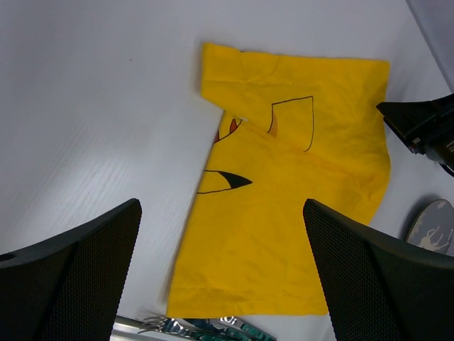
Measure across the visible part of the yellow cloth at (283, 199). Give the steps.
True size ≈ 44.2 cm
Endpoints: (268, 313), (303, 57)
Size in pixels = √((303 - 268)² + (313 - 57)²) = 258 px
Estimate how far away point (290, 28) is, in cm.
40.9
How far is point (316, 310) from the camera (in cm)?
56.7
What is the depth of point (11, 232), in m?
0.300
